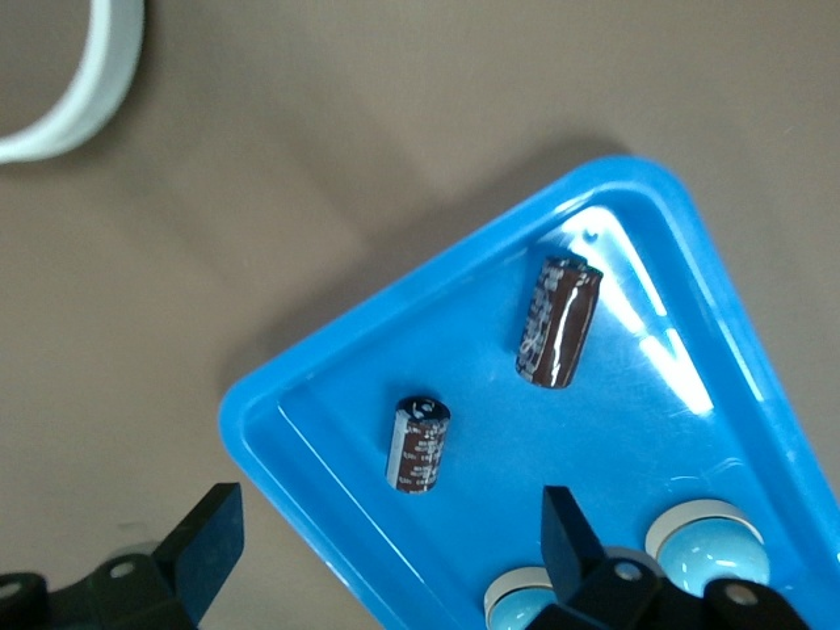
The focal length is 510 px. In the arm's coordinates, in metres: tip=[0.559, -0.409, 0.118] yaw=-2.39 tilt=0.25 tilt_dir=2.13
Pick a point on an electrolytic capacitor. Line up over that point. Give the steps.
Electrolytic capacitor: pixel (421, 423)
Going straight down, the gripper lands at: (415, 359)
Gap right in the image ≈ 0.004 m
Gap up in the image ≈ -0.025 m
Image right, in the arm's axes = (cos(yaw), sin(yaw)) = (cos(-2.39), sin(-2.39)) = (-0.731, -0.683)
Image up, in the arm's axes = (-sin(yaw), cos(yaw)) = (0.683, -0.731)
Move = gap right × image right + gap up × image up = 0.004 × (-0.731, -0.683) + (-0.025) × (0.683, -0.731) = (-0.020, 0.016) m
Goal = tip + move = (0.559, -0.409) + (-0.020, 0.016) = (0.539, -0.393) m
Distance to move = √((-0.020)² + 0.016²) = 0.026 m
Already lined up (within 0.02 m)? 0.026 ≥ 0.02, so no
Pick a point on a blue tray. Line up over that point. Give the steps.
Blue tray: pixel (675, 414)
Going straight down, the gripper lands at: (415, 359)
Gap right in the image ≈ 0.146 m
Gap up in the image ≈ -0.034 m
Image right, in the arm's axes = (cos(yaw), sin(yaw)) = (cos(-2.39), sin(-2.39)) = (-0.731, -0.683)
Image up, in the arm's axes = (-sin(yaw), cos(yaw)) = (0.683, -0.731)
Move = gap right × image right + gap up × image up = 0.146 × (-0.731, -0.683) + (-0.034) × (0.683, -0.731) = (-0.130, -0.075) m
Goal = tip + move = (0.559, -0.409) + (-0.130, -0.075) = (0.429, -0.484) m
Distance to move = √((-0.130)² + (-0.075)²) = 0.150 m
Already lined up (within 0.02 m)? 0.150 ≥ 0.02, so no
